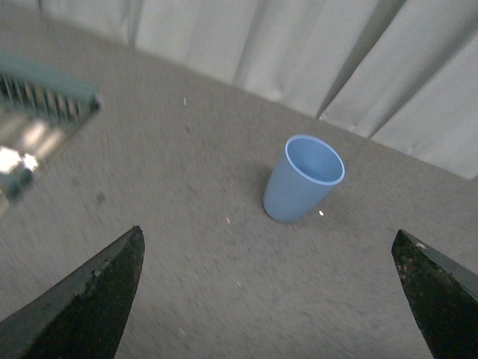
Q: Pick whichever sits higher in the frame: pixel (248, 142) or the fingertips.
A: pixel (248, 142)
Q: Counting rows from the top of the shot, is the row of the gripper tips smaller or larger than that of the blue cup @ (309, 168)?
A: larger
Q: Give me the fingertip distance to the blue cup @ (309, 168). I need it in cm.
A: 31.6 cm
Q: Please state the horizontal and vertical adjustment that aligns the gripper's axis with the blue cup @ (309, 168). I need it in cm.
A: 8.8 cm to the right, 11.3 cm down
